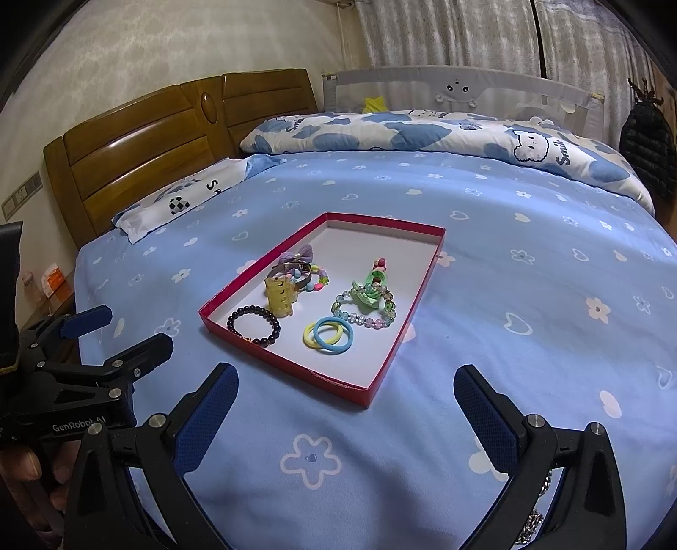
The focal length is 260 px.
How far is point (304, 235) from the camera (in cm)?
41.1
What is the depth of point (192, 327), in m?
0.283
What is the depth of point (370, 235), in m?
0.413
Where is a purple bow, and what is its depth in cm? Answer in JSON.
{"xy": [304, 254], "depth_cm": 36.0}
